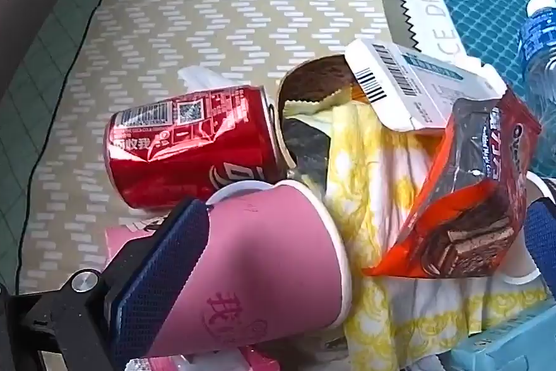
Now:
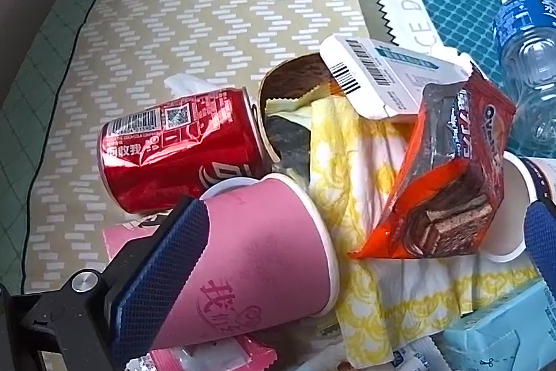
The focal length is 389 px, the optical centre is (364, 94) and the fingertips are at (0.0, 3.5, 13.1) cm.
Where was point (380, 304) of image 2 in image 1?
[391, 322]
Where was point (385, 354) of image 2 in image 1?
out of view
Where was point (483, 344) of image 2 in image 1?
[491, 368]
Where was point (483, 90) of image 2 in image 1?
[514, 109]
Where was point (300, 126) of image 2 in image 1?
[318, 131]
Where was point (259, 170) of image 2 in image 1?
[273, 174]
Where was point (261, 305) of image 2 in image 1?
[268, 319]
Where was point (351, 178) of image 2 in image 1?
[370, 190]
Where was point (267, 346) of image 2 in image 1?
[270, 357]
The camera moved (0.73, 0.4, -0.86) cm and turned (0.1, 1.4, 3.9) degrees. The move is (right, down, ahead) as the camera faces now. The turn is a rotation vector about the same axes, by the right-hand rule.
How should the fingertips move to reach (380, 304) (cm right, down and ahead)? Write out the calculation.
Match in image 1: (391, 322)
Lens distortion: too large to triangulate
Depth ≈ 15.4 cm
Right of the camera ≈ 0.7 cm
Down from the camera ≈ 9.2 cm
From the fingertips = (right, down, depth) − fingertips = (0.7, 9.2, 15.4) − (0.0, 3.5, 13.1) = (0.7, 5.7, 2.3) cm
Between the fingers? no
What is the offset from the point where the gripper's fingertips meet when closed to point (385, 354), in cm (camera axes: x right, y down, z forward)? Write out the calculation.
Match in image 1: out of view, so can't triangulate
Depth ≈ 14.3 cm
Right of the camera ≈ 0.9 cm
Down from the camera ≈ 11.4 cm
From the fingertips = (right, down, depth) − fingertips = (0.9, 11.4, 14.3) − (0.0, 3.5, 13.1) = (0.9, 7.9, 1.2) cm
Between the fingers? no
